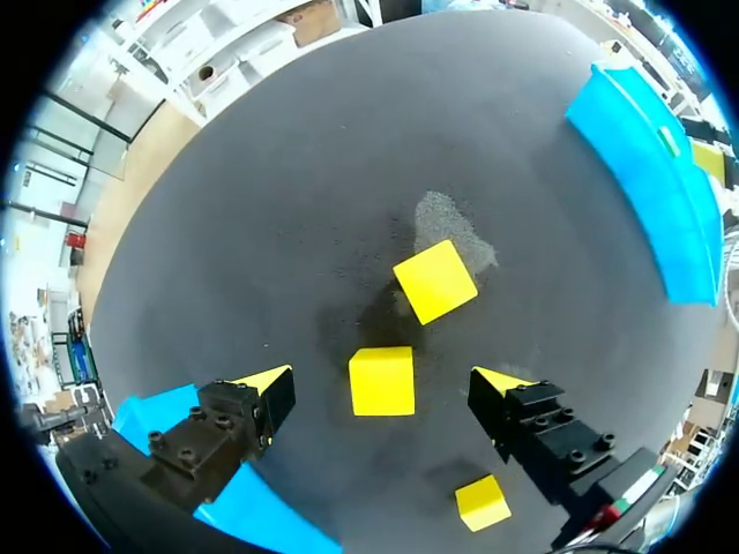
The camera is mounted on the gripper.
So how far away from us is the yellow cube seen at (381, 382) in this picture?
4.2in.
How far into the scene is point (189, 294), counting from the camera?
6.1in.
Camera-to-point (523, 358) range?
5.0in.
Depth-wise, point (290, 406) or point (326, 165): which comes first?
Point (290, 406).
